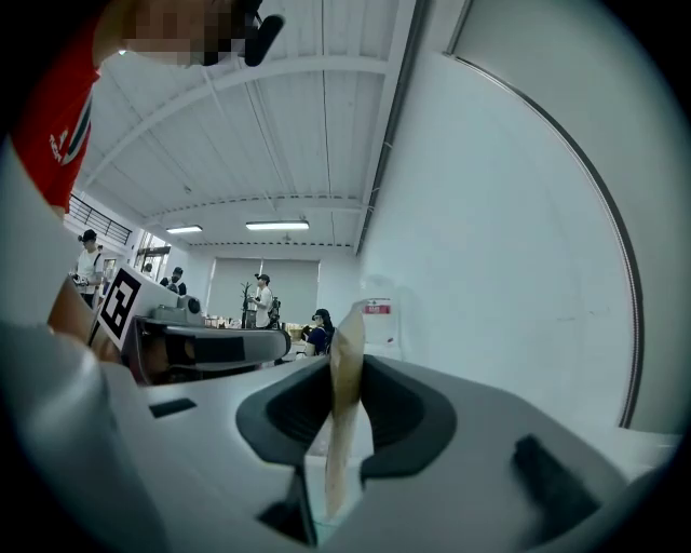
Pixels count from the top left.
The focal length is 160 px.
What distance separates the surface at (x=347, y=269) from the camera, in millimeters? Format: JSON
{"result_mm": 4394}

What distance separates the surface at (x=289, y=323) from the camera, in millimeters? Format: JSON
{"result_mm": 4209}

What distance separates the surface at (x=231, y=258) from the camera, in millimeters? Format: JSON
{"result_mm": 4311}

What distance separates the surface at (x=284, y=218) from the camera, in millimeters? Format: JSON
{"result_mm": 3236}

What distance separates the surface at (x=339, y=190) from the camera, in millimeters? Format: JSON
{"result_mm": 2463}

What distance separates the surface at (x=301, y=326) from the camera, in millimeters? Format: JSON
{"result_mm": 4209}

